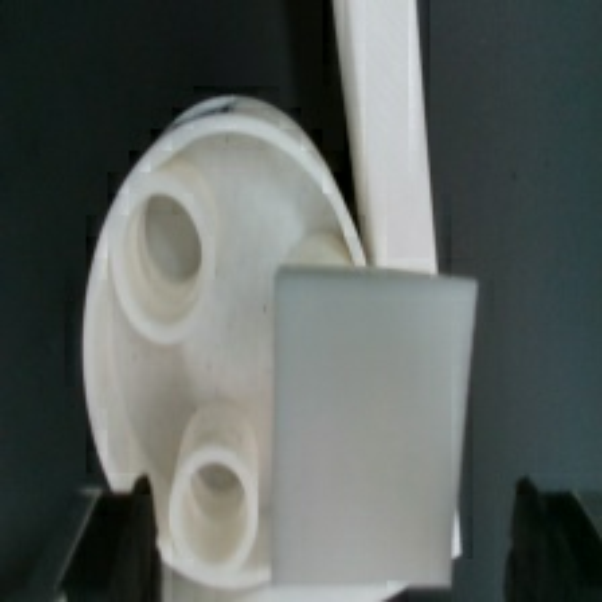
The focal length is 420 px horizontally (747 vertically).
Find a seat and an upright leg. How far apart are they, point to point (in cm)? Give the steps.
Seat: at (176, 296), depth: about 15.0 cm
Upright leg: at (377, 404), depth: about 7.6 cm
Gap in the image plane: about 6.0 cm
Depth gap = 15.0 - 7.6 = 7.4 cm
Straight-line distance = sqrt(gap in the image plane^2 + depth gap^2) = sqrt(6.0^2 + 7.4^2) = 9.5 cm
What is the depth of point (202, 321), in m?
0.160
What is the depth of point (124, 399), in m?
0.158
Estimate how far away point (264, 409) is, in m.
0.169
